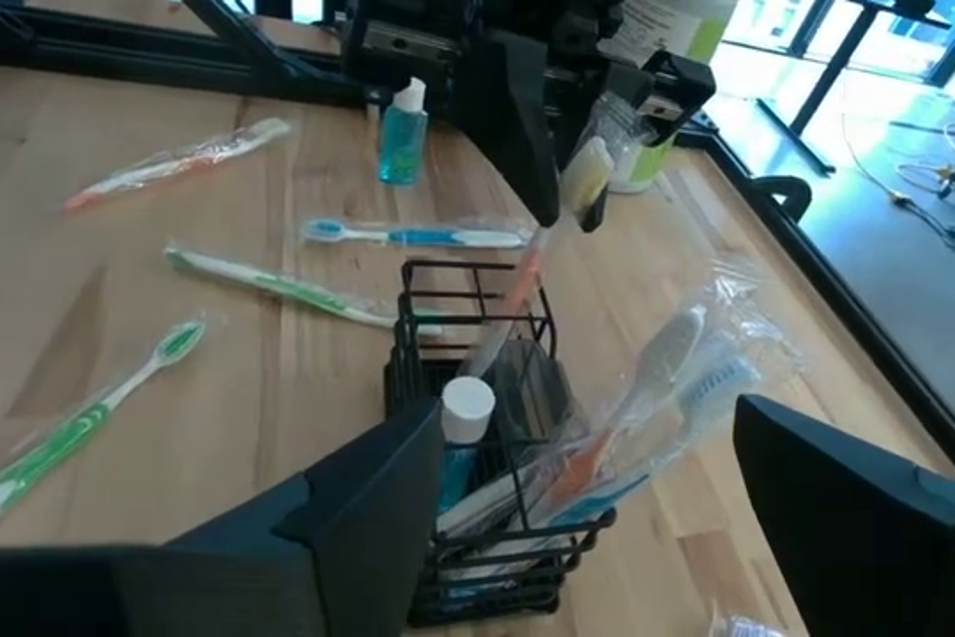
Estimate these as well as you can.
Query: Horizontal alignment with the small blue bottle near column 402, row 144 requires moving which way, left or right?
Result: My answer: left.
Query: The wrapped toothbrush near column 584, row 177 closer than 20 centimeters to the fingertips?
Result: Yes.
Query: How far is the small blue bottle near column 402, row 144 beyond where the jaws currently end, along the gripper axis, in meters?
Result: Close to 0.407 meters.
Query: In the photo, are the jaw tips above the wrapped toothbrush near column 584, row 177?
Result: No.
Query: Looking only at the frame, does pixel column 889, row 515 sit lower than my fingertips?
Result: Yes.
